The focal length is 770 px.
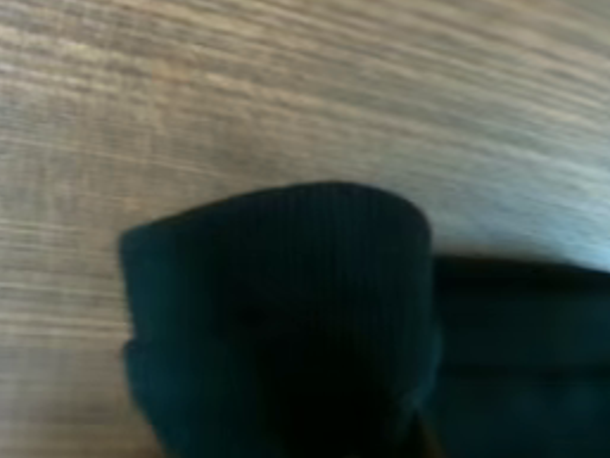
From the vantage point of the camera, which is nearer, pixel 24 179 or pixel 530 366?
pixel 24 179

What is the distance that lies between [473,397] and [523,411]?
14 mm

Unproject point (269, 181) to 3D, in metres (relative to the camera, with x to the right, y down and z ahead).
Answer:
(-0.007, -0.009, 0.150)

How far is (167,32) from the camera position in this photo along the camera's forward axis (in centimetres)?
14.2

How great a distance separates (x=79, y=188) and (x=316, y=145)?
1.77 inches

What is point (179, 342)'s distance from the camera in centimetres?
14.4

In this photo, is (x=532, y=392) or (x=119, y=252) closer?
(x=119, y=252)

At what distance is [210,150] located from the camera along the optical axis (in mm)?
146

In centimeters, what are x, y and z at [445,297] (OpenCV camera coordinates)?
(3.0, 1.5, 16.5)

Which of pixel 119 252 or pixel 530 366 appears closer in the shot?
pixel 119 252

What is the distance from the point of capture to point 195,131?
0.476ft

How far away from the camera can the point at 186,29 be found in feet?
0.468

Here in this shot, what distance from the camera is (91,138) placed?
0.139 m

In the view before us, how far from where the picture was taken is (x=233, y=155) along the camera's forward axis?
148 millimetres

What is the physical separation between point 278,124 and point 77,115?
3.7 centimetres

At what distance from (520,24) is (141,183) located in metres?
0.089

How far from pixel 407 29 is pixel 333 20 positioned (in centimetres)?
1.7

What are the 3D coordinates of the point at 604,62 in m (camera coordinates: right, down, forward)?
(0.071, -0.039, 0.175)

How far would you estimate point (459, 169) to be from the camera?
164 millimetres

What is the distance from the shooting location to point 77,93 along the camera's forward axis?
0.138m

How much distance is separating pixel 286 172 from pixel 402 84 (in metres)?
0.031
